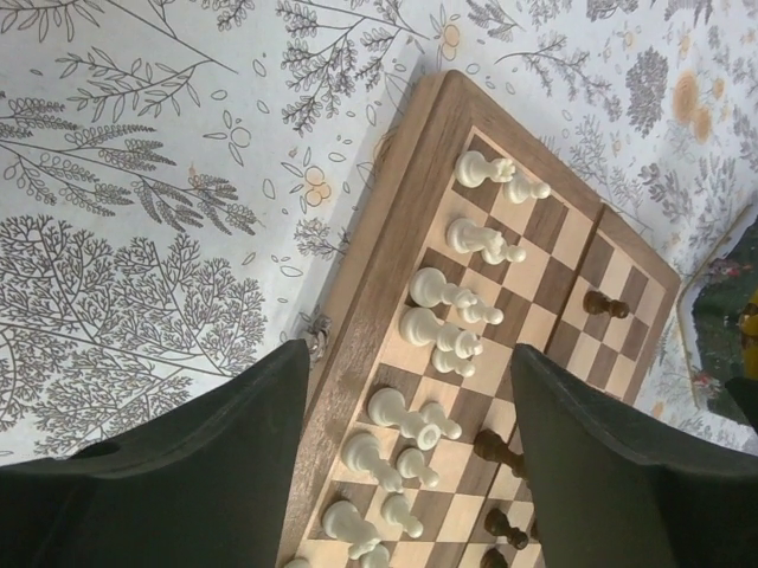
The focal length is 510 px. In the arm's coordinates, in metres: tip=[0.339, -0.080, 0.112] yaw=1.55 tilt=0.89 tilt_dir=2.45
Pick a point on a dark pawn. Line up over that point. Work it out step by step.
Dark pawn: at (499, 527)
Where the gripper would land: (270, 289)
Error right in the picture ≈ 0.128 m
Error up in the picture ≈ -0.166 m
Picture right, in the arm's axes = (cos(yaw), sin(yaw)) = (cos(1.55), sin(1.55)) = (0.021, 1.000)
Picture up, in the arm's axes = (-sin(yaw), cos(yaw)) = (-1.000, 0.021)
Move = error right · picture right + error up · picture up = 0.128 · (0.021, 1.000) + (-0.166) · (-1.000, 0.021) = (0.169, 0.125) m
Goal = tip + move = (0.339, -0.080) + (0.169, 0.125) = (0.508, 0.045) m
Length of the move = √(0.169² + 0.125²) = 0.210 m
Lined up to begin with (within 0.02 m)? 0.210 ≥ 0.02, so no
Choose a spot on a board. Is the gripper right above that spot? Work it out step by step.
Board: at (453, 123)
Where the gripper would land: (270, 289)
Error right in the picture ≈ 0.083 m
Error up in the picture ≈ 0.076 m
Picture right, in the arm's axes = (cos(yaw), sin(yaw)) = (cos(1.55), sin(1.55)) = (0.021, 1.000)
Picture up, in the arm's axes = (-sin(yaw), cos(yaw)) = (-1.000, 0.021)
Move = error right · picture right + error up · picture up = 0.083 · (0.021, 1.000) + 0.076 · (-1.000, 0.021) = (-0.074, 0.085) m
Goal = tip + move = (0.339, -0.080) + (-0.074, 0.085) = (0.265, 0.005) m
Length of the move = √((-0.074)² + 0.085²) = 0.113 m
Lined up (within 0.02 m)? 0.113 ≥ 0.02, so no
